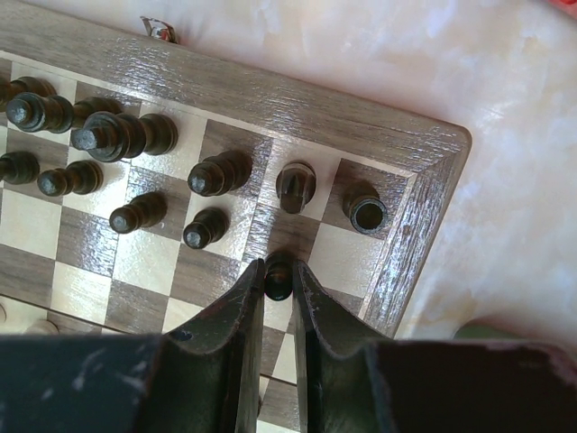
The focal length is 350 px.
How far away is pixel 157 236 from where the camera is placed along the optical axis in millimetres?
170

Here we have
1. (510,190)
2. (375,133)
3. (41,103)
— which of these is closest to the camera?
(41,103)

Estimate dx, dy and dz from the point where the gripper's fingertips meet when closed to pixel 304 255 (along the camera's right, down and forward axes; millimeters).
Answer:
(11, -3, 17)

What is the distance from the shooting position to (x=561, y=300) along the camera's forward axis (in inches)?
7.36

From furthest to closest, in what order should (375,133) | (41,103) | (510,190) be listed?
(510,190) > (375,133) > (41,103)

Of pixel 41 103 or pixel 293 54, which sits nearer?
pixel 41 103

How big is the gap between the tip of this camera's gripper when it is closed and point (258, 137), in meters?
0.057

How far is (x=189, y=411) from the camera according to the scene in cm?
4.0

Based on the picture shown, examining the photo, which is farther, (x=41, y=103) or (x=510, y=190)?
(x=510, y=190)

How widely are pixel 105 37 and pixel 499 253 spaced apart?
0.215 m

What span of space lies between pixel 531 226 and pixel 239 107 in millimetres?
157

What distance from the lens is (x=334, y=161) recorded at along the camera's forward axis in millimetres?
155

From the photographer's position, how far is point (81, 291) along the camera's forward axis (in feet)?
0.594

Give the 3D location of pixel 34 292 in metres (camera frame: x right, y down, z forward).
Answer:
(-0.133, 0.039, 0.184)

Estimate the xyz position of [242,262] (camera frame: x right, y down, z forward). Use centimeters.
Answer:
(-2.2, 2.0, 17.0)

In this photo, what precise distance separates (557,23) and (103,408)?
212mm

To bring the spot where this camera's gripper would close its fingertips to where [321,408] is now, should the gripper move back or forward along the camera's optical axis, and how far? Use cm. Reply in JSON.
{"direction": "back", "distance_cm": 8.8}

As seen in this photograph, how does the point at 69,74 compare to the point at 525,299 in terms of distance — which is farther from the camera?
the point at 525,299

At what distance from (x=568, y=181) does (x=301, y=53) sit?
0.476 feet

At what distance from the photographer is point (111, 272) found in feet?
0.581

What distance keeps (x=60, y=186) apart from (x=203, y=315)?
98mm

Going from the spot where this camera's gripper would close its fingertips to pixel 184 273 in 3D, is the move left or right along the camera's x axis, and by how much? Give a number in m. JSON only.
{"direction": "left", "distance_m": 0.048}

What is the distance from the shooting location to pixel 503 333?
18.7 centimetres

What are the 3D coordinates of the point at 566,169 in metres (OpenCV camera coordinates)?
(0.136, -0.025, 0.171)

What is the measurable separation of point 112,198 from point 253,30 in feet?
0.343

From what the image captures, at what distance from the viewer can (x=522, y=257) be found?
0.183 meters

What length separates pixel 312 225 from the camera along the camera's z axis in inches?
6.40
